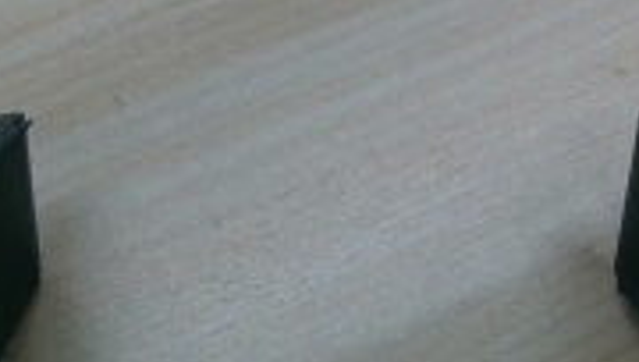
Prompt: What is the depth value of pixel x=388, y=62 in inches?
Response: 4.7 in

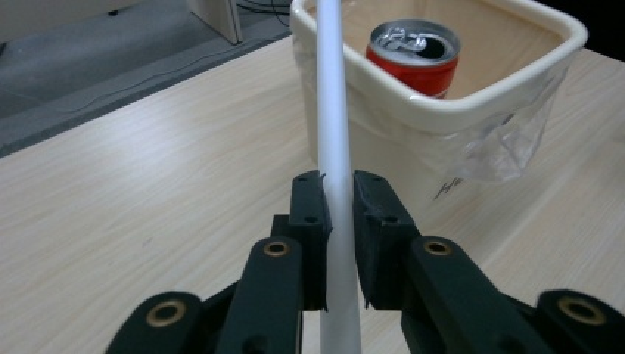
Prompt: What is the depth value of pixel x=456, y=264 in inches?
Response: 2.6 in

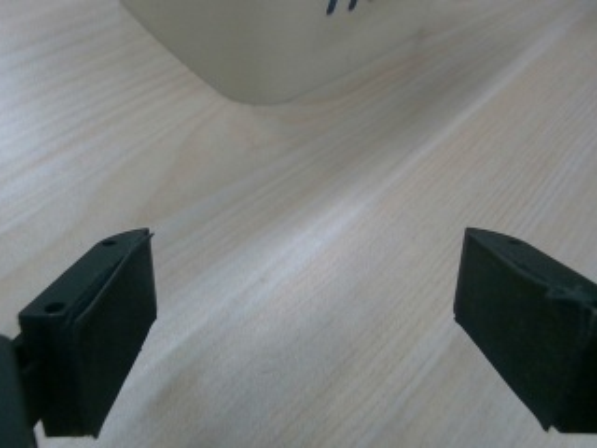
Prompt: What is the depth value of pixel x=331, y=338 in inches?
Response: 5.2 in

